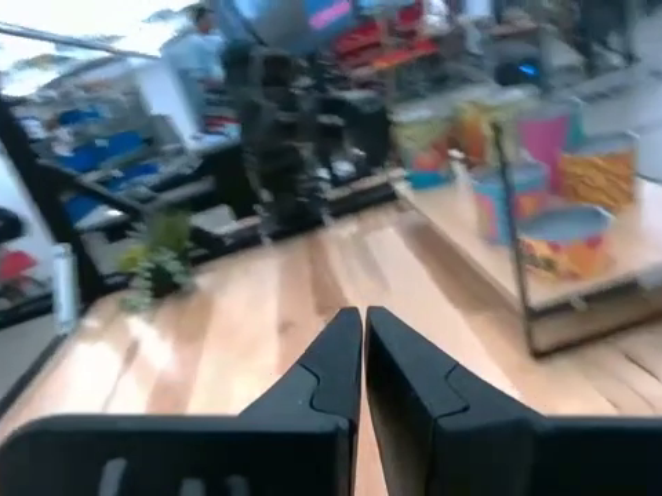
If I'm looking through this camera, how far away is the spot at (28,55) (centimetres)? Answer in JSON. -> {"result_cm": 263.4}
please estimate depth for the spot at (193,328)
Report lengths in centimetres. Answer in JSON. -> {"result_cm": 55.1}
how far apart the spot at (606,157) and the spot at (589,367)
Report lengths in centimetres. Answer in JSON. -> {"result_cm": 19.2}
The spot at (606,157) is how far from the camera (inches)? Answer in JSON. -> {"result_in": 15.5}
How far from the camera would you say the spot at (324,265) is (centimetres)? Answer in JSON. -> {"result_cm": 60.9}
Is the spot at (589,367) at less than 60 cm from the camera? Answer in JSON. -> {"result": true}
